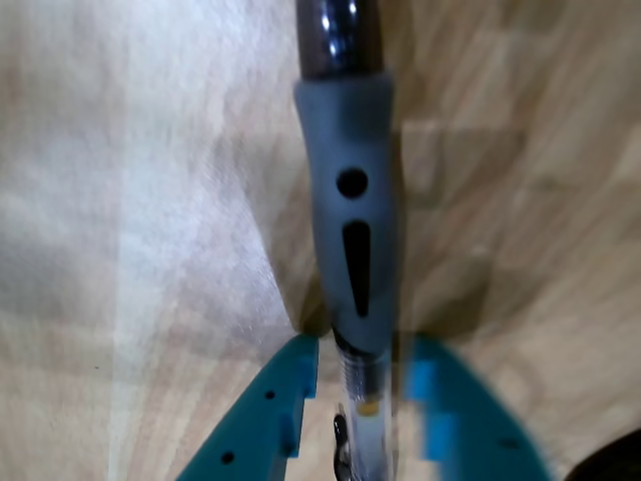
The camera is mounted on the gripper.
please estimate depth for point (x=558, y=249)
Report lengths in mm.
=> 107
